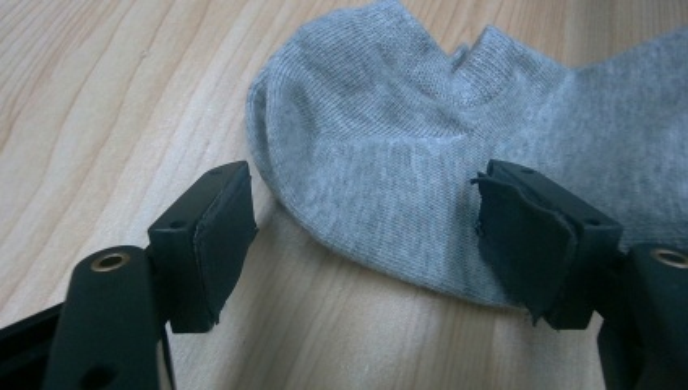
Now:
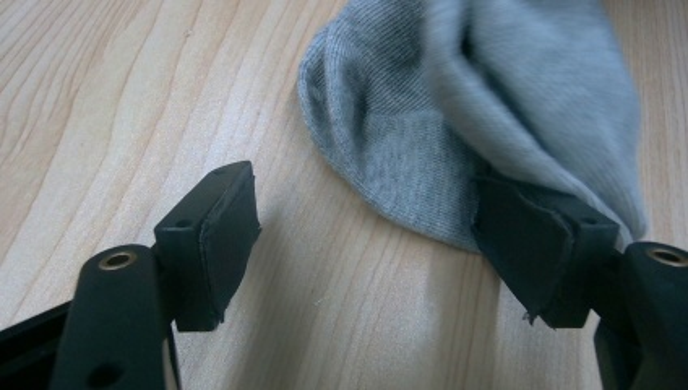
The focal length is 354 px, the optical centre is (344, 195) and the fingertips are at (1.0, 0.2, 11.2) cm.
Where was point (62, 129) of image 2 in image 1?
out of view
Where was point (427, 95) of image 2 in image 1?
[381, 121]
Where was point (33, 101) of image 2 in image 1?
out of view
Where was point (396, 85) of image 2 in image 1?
[349, 110]
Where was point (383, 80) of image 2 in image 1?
[335, 104]
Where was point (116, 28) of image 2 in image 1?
[69, 46]
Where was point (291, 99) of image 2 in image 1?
[242, 128]
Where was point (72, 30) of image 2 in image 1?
[22, 46]
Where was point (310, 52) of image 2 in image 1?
[262, 74]
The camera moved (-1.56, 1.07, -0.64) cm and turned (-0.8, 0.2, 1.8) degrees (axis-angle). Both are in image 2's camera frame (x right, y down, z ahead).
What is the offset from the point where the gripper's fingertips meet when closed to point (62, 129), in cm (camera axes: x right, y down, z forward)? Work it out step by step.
Match in image 1: out of view, so can't triangulate
Depth ≈ 11.8 cm
Right of the camera = (x − centre x) × depth / focal length = (62 − 344) × 11.8 / 354 = -9.4 cm
Down from the camera = (y − centre y) × depth / focal length = (129 − 195) × 11.8 / 354 = -2.2 cm
Offset = (right, down, depth) − fingertips = (-9.4, -2.2, 11.8) − (1.0, 0.2, 11.2) = (-10.4, -2.4, 0.6) cm
Between the fingers? no
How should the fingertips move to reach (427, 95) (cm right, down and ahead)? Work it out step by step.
Match in image 1: (381, 121)
Lens distortion: small
With the camera's turn undone = (381, 121) rotated by (0.8, -0.2, -1.8) degrees = (377, 115)
Parallax in x = 377 − 427 = -50 px
Pixels from centre = 377 − 344 = 33 px
Depth = (focal length × move right − pixels from centre × move ahead) / parallax = (354 × (-1.56) − 33 × (-0.64)) / (-50) = (-552.24 − (-21.12)) / (-50) = -531.12 / (-50) = 10.6 cm
Right of the camera = (x − centre x) × depth / focal length = (427 − 344) × 10.6 / 354 = 2.5 cm
Down from the camera = (y − centre y) × depth / focal length = (95 − 195) × 10.6 / 354 = -3.0 cm
Offset = (right, down, depth) − fingertips = (2.5, -3.0, 10.6) − (1.0, 0.2, 11.2) = (1.5, -3.2, -0.6) cm
Between the fingers? no
